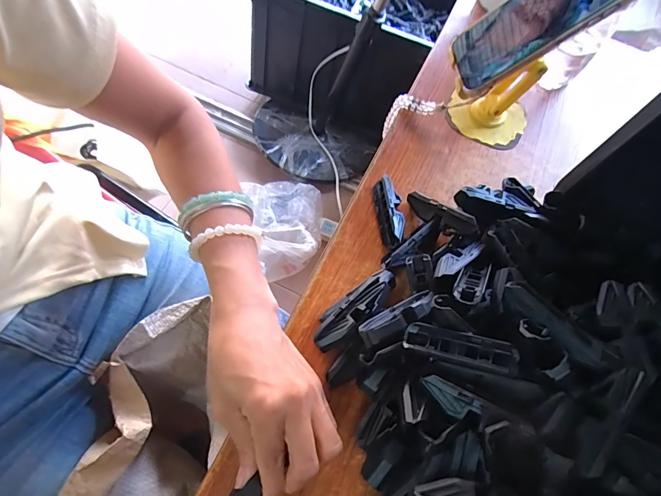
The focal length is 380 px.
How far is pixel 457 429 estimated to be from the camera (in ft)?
0.793

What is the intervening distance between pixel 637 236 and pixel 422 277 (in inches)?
8.23

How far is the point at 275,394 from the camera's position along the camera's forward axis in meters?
0.232

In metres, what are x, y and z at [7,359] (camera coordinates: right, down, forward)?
(-0.262, 0.090, 0.312)

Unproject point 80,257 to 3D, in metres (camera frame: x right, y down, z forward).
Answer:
(-0.228, 0.009, 0.351)

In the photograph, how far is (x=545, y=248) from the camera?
1.103 feet

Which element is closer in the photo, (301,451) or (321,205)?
(301,451)

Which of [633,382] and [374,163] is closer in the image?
[633,382]

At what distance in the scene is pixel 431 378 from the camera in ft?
0.820

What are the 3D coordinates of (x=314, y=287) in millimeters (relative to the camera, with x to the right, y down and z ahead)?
(-14, 34, 333)

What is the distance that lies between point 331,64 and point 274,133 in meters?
0.233

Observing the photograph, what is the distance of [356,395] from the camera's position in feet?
0.976

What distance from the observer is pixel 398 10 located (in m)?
1.110

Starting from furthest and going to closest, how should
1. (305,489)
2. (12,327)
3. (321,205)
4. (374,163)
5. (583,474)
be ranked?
(321,205)
(374,163)
(12,327)
(305,489)
(583,474)

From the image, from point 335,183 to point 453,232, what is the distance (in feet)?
2.279

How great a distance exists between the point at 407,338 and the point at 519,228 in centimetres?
15.0

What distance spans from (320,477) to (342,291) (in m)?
0.140

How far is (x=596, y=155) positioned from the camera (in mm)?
336

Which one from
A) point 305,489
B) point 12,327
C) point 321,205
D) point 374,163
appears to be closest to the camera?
point 305,489

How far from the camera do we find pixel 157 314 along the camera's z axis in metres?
0.421

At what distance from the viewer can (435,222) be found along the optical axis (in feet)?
1.163

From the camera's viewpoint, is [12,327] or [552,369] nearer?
[552,369]

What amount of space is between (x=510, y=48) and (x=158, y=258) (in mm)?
426
